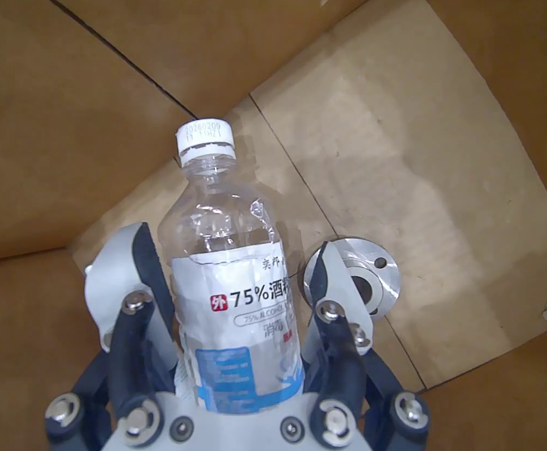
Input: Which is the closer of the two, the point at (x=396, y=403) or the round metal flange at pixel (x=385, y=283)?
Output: point at (x=396, y=403)
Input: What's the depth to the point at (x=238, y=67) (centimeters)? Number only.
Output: 14.8
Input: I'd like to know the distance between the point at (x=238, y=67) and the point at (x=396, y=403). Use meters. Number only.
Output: 0.167
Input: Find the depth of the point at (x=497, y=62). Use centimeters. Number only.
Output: 14.9
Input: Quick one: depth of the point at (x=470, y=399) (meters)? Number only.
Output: 0.154
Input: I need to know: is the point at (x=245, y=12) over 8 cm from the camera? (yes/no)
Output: yes
